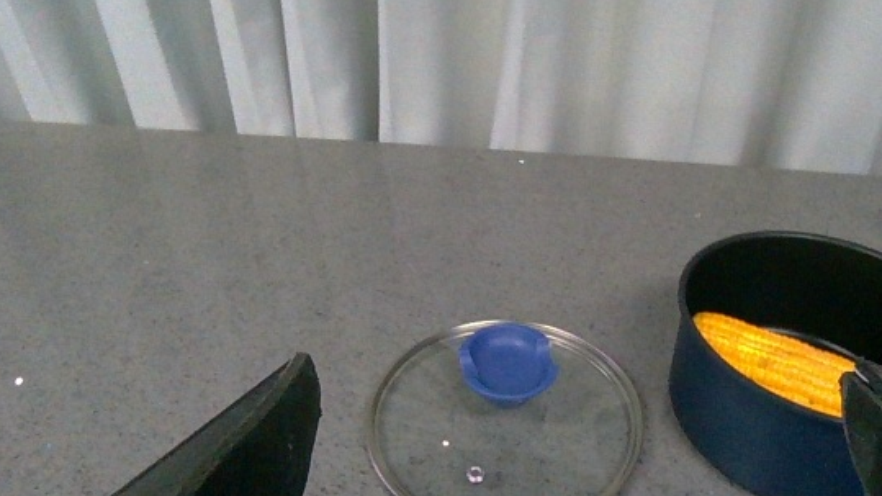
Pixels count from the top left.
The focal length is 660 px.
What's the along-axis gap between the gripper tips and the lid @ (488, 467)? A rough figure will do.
Estimated 0.19 m.
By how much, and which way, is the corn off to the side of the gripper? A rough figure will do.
Roughly 0.16 m to the right.
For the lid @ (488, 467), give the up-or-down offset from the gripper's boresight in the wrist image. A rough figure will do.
The lid @ (488, 467) is 0.23 m down.
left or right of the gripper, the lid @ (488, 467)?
The answer is left.
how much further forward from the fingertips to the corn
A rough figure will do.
Roughly 0.23 m.
